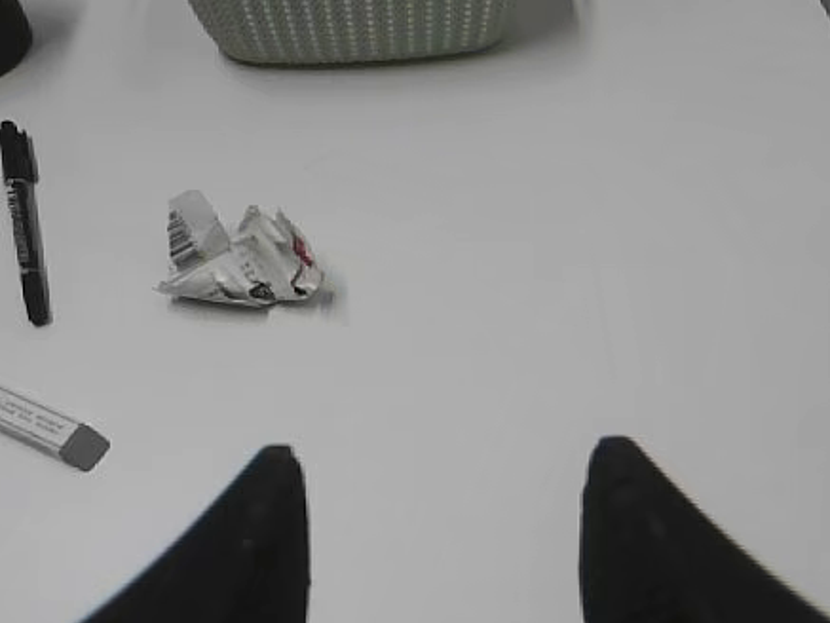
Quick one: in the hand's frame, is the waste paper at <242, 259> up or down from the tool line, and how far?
2.8 in down
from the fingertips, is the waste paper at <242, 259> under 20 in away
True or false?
true
